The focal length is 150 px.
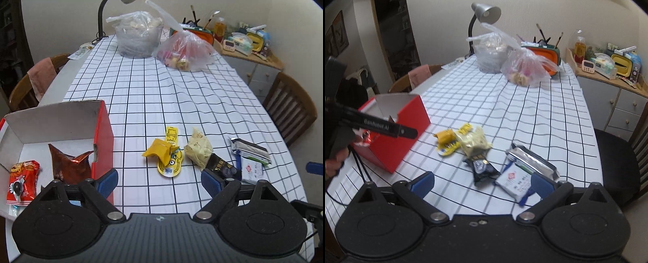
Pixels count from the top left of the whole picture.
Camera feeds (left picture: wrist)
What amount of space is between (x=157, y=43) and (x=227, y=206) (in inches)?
26.14

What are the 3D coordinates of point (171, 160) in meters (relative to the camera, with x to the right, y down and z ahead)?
(0.024, 0.051, 0.293)

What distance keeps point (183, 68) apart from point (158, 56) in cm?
12.2

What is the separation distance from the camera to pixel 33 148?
28.4 centimetres

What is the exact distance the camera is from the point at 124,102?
40.3 cm

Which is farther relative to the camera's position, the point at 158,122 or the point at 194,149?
the point at 158,122

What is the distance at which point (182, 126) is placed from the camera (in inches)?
14.27

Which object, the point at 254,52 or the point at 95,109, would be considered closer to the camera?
the point at 95,109

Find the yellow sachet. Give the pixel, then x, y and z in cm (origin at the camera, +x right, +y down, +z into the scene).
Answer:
(172, 156), at (2.7, 4.4, 29.9)

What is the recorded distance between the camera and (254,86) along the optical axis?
87.0 cm

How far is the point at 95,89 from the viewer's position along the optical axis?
0.436m

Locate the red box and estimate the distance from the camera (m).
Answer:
(102,139), 0.229 m

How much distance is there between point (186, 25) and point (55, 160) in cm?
67.2

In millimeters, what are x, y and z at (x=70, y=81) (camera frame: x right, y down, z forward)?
(-328, -197, 464)

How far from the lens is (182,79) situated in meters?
0.496

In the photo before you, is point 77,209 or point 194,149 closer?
point 77,209

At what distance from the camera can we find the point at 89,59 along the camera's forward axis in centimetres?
55.8

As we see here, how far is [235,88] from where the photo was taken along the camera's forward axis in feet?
1.643

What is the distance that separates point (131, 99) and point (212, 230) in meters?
0.403
